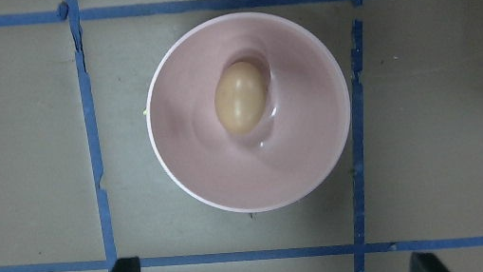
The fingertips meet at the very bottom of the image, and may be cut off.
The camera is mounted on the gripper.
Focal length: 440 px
Where does the egg sit, left or right, with respect to the gripper?
left
please estimate depth for the egg
(in cm) Digits only.
35.4
To get the egg straight ahead of the gripper, up or down in its camera view?
up
